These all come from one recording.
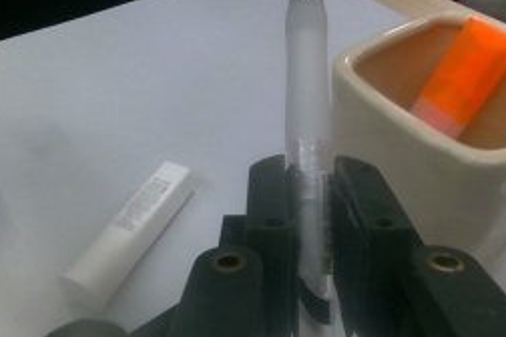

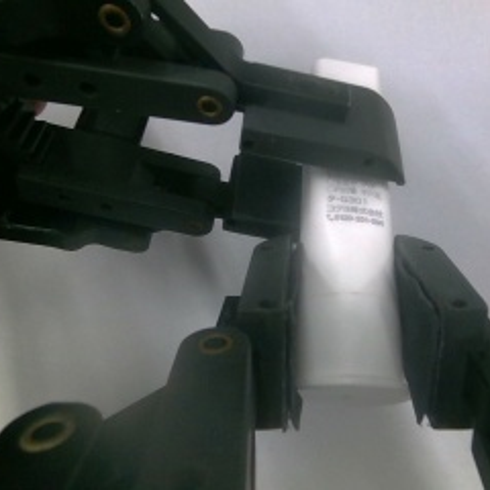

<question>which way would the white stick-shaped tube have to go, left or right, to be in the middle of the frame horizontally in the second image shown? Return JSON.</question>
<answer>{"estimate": "left"}</answer>
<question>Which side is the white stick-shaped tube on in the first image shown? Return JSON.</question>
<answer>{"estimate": "left"}</answer>
